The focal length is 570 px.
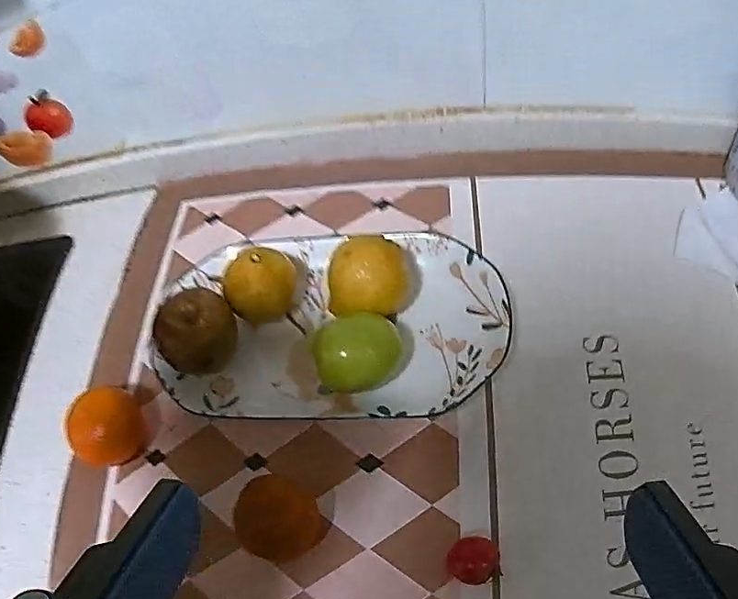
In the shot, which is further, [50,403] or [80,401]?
[50,403]

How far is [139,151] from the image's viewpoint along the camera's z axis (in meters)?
0.562

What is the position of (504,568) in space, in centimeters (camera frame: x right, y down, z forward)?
(8.5, 17.1, 32.6)

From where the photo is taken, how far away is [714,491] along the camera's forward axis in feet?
1.069

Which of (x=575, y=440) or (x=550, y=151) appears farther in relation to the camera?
(x=550, y=151)

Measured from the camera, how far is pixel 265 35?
45.3 centimetres

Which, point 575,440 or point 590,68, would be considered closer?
point 575,440

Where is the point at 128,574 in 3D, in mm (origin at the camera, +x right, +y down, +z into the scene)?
(-41, 45, 80)

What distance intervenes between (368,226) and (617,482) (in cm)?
30.0

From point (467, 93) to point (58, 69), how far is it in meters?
0.403

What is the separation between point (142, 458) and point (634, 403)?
0.376 metres

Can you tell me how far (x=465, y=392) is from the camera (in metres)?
0.371

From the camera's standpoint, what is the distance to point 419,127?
0.521 meters

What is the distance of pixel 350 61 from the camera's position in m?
0.477

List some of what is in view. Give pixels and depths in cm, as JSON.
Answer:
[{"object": "mat", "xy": [553, 440], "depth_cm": 37.0}]

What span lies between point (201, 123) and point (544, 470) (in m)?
0.448

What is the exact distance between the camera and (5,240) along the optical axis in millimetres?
597

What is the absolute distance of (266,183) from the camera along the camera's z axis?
0.560 metres
